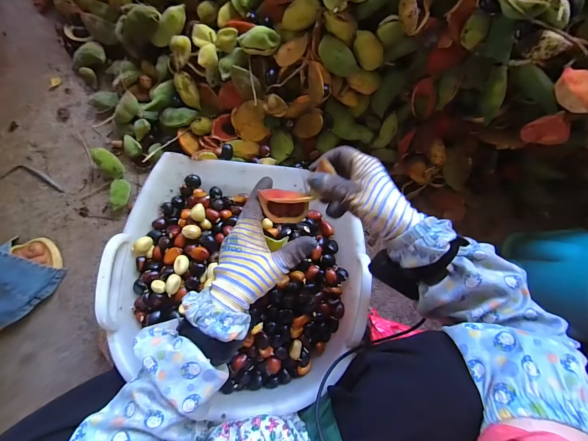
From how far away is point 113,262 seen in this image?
0.422m

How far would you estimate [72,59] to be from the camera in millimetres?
603

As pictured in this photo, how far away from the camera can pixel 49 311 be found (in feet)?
1.900

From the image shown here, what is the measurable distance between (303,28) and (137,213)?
419 millimetres

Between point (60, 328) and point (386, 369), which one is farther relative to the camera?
point (60, 328)

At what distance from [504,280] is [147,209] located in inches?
20.36

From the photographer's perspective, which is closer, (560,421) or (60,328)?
(560,421)

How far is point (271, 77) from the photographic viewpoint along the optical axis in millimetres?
504

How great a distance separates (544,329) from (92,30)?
2.897 ft

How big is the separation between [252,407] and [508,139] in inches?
26.40

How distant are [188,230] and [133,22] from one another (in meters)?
0.399

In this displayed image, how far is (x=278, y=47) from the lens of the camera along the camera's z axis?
0.480 meters

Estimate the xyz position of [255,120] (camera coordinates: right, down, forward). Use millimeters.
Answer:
(-81, -210, 574)

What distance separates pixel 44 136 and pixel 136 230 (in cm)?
36.7

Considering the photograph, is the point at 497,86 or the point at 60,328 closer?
the point at 497,86

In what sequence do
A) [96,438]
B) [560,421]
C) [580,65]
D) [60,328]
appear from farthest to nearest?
[60,328] → [580,65] → [96,438] → [560,421]

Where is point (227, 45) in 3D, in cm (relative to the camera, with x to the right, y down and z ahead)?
(-11.7, -31.0, 48.5)

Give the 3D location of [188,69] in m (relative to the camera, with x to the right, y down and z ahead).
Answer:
(-0.204, -0.292, 0.529)

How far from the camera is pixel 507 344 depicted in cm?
25.1

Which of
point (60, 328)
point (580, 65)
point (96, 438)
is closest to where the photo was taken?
point (96, 438)

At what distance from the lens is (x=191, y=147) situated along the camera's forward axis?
22.52 inches

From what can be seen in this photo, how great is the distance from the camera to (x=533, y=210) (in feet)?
2.000

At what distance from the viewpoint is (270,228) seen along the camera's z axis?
1.691 feet
